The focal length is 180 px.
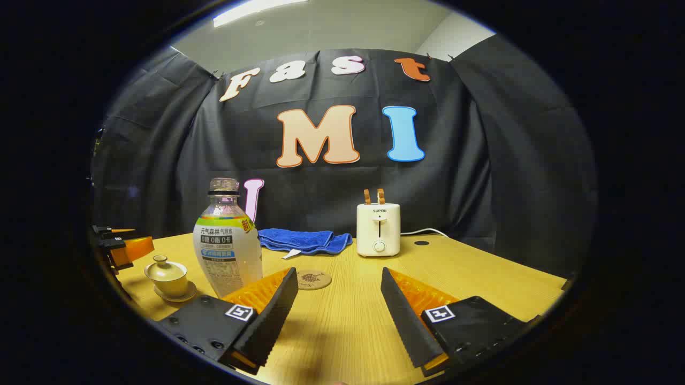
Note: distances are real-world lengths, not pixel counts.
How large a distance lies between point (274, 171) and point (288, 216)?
0.25 meters

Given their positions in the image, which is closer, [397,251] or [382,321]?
[382,321]

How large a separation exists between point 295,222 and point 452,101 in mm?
1050

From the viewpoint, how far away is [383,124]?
2.299 feet

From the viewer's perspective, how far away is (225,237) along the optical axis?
0.341 feet

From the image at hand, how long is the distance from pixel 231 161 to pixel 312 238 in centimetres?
65.4

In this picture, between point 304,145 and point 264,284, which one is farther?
point 304,145

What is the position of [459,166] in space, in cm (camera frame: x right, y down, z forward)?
(52.7, -15.8, 63.5)

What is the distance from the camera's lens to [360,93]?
71.3cm

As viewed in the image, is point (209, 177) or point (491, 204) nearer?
point (491, 204)

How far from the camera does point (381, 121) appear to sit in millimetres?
701

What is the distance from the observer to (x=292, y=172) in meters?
0.75

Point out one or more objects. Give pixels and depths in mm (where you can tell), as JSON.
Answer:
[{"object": "teacup", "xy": [167, 275]}, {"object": "coaster", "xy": [313, 279], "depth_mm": 336}]

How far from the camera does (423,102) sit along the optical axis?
0.67m

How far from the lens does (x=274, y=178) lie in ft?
2.49

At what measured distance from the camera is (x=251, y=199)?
0.77 metres

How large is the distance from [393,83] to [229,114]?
38.45 inches

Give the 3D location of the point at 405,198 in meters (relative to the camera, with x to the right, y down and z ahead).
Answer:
(0.261, 0.006, 0.688)
